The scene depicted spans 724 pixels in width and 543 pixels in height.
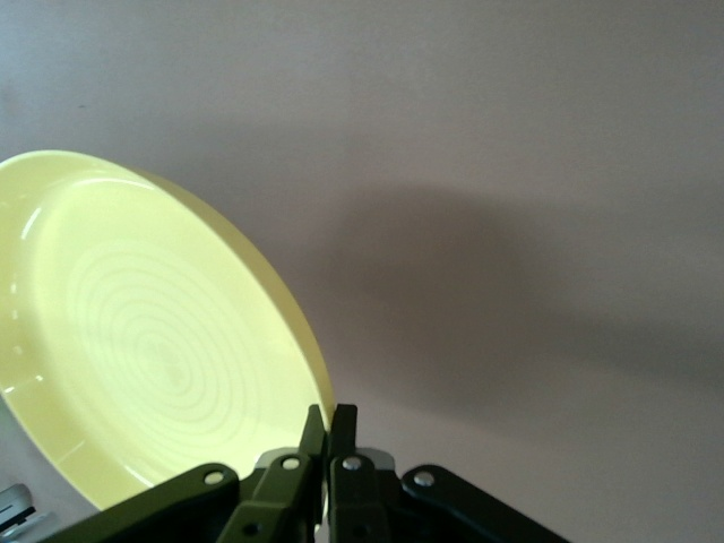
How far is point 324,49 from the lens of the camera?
0.312 m

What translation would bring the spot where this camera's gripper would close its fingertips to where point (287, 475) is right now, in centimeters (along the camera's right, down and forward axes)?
(-0.9, -0.7, -5.1)

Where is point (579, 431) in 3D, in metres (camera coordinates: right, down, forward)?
(0.168, 0.124, 0.340)

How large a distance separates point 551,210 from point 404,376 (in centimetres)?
18.3

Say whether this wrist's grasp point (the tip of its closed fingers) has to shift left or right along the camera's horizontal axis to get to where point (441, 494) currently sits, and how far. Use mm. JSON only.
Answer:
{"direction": "right", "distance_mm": 29}

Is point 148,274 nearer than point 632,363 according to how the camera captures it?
Yes

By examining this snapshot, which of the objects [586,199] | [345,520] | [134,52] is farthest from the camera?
[134,52]

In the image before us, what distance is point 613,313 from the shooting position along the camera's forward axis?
300 millimetres

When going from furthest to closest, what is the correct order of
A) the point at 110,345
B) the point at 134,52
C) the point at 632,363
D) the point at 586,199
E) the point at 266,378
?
the point at 134,52
the point at 632,363
the point at 586,199
the point at 110,345
the point at 266,378

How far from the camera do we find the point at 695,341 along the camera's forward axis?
28.7 centimetres

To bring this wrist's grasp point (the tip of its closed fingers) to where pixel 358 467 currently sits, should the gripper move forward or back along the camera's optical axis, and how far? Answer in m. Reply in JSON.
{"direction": "back", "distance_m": 0.048}

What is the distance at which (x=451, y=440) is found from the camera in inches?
15.24

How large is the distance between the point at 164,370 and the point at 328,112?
21.9 cm

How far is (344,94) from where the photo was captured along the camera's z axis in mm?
318

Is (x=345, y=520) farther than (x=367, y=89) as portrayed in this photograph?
No

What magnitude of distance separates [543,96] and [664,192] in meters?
0.094

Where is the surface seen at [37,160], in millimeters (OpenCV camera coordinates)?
(-114, -39, 151)

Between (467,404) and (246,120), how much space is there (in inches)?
11.75

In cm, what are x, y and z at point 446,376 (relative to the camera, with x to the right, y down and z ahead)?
(6.8, 8.6, 36.6)

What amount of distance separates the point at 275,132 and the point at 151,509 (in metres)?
0.301

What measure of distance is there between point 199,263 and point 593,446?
0.329 metres

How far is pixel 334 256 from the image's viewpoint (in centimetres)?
36.6

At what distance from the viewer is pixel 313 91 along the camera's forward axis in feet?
1.067

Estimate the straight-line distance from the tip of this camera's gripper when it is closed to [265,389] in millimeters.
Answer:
33

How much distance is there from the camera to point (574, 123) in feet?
0.888

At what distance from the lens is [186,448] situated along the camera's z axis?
0.208 m

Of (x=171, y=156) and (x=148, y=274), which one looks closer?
(x=148, y=274)
